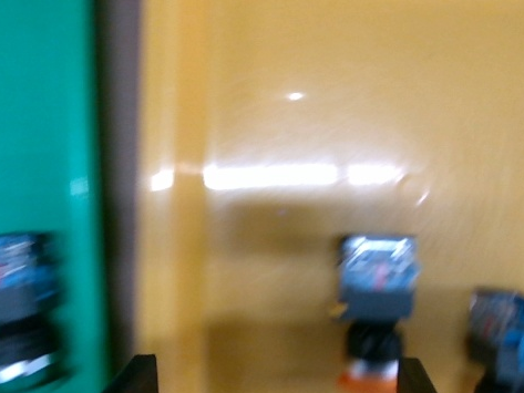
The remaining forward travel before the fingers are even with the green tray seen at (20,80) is 7.0 centimetres.
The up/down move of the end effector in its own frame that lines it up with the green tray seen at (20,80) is 12.1 centimetres up.
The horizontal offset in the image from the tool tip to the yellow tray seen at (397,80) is 5.7 centimetres to the right.
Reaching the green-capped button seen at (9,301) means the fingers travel 12.5 centimetres to the left, 1.7 centimetres up and 3.2 centimetres forward.
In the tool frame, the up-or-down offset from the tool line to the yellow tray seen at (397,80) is 12.2 centimetres up.
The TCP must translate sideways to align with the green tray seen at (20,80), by 13.7 centimetres to the left.
